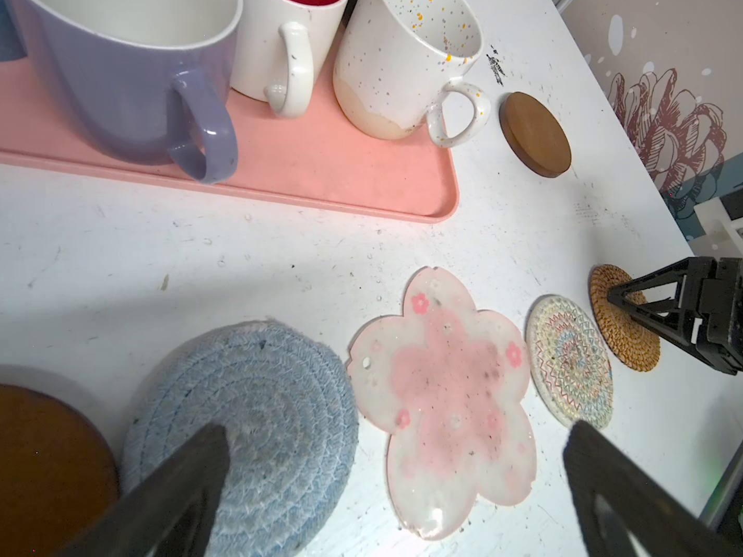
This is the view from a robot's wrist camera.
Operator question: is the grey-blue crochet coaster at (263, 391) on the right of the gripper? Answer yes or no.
no

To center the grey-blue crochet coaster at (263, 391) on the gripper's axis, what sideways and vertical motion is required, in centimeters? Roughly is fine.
left by 7 centimeters; down by 6 centimeters

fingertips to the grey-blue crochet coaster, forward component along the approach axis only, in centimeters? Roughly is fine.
around 7 centimeters

